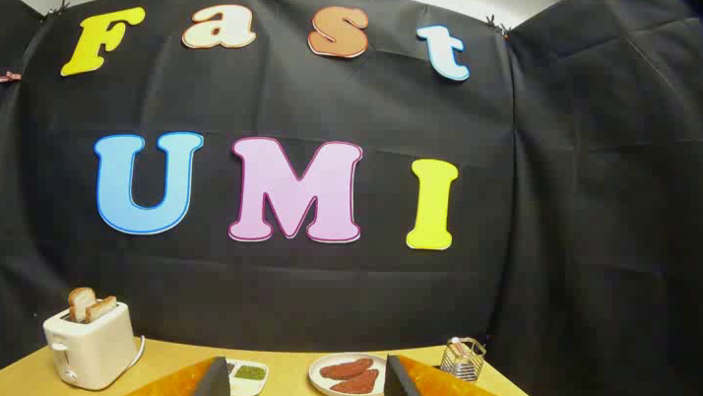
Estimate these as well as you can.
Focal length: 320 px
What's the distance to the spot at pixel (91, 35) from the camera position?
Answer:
71.2 cm
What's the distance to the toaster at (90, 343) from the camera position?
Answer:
38.9 cm
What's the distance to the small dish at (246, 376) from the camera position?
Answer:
56.0 cm
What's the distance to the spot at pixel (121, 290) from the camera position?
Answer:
69.5 cm
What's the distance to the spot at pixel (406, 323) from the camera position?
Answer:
84.1 cm
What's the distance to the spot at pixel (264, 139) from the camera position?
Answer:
80.6 cm
